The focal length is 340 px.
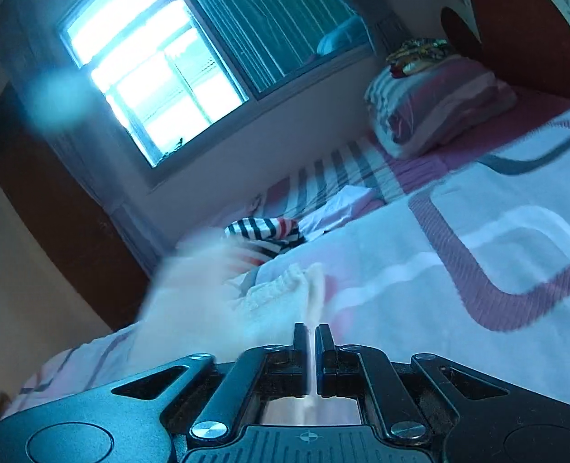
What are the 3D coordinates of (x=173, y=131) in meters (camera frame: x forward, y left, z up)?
(2.100, 0.748, 0.668)

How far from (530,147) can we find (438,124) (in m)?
0.84

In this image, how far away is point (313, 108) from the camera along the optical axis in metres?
1.78

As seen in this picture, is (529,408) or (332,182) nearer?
(529,408)

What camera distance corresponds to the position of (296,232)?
1.00 m

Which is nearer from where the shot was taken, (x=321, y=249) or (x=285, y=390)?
(x=285, y=390)

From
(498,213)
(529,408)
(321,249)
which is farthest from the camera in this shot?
(321,249)

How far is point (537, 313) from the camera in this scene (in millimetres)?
171

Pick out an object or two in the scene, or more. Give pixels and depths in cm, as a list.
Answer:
- red headboard (536,15): 69.9 cm
- striped garment (264,232): 96.2 cm
- bed (513,255): 22.3 cm
- striped pillow (436,106): 105.6 cm

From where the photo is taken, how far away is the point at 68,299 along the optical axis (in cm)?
238.0

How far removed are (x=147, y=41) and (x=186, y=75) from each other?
373 millimetres

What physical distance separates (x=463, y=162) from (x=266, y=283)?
833 mm

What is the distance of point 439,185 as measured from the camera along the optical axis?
376 millimetres

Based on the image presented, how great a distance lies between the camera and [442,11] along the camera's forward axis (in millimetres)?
1327

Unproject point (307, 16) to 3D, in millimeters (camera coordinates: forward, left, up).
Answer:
(1689, -105, 1259)

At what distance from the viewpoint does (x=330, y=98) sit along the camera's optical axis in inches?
68.69

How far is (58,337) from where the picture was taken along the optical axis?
2.17 m

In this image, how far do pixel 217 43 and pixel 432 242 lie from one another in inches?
74.14
